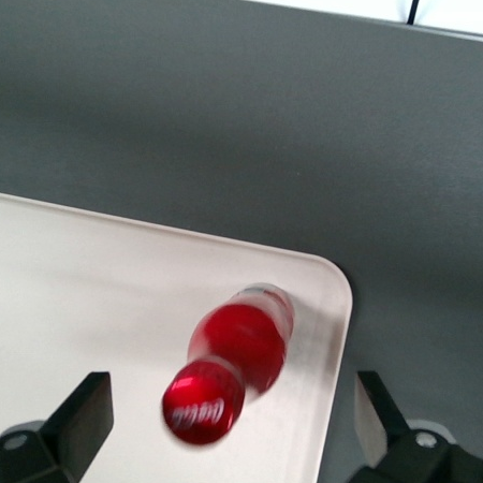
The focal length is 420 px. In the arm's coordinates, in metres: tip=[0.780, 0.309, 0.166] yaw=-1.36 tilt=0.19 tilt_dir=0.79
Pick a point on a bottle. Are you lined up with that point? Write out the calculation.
Bottle: pixel (239, 341)
Spot straight below the gripper: (232, 373)
Offset right in the image: about -0.002 m
Offset up in the image: about 0.005 m
Image right, in the arm's axes = (cos(yaw), sin(yaw)) = (cos(-1.36), sin(-1.36)) = (0.209, -0.978)
Image up, in the arm's axes = (-sin(yaw), cos(yaw)) = (0.978, 0.209)
Move = offset right * image right + offset up * image up = -0.002 * (0.209, -0.978) + 0.005 * (0.978, 0.209) = (0.004, 0.003) m
Target = tip + move = (0.780, 0.309) + (0.004, 0.003) = (0.784, 0.312) m
Distance to move = sqrt(0.004^2 + 0.003^2) = 0.005 m
Lined up (within 0.02 m)? 0.005 < 0.02, so yes
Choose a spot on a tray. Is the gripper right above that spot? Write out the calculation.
Tray: pixel (31, 295)
Spot straight below the gripper: (232, 373)
Offset right in the image: about -0.201 m
Offset up in the image: about 0.012 m
Image right, in the arm's axes = (cos(yaw), sin(yaw)) = (cos(-1.36), sin(-1.36)) = (0.209, -0.978)
Image up, in the arm's axes = (-sin(yaw), cos(yaw)) = (0.978, 0.209)
Move = offset right * image right + offset up * image up = -0.201 * (0.209, -0.978) + 0.012 * (0.978, 0.209) = (-0.030, 0.199) m
Target = tip + move = (0.780, 0.309) + (-0.030, 0.199) = (0.750, 0.508) m
Distance to move = sqrt((-0.030)^2 + 0.199^2) = 0.201 m
Lined up (within 0.02 m)? 0.201 >= 0.02, so no
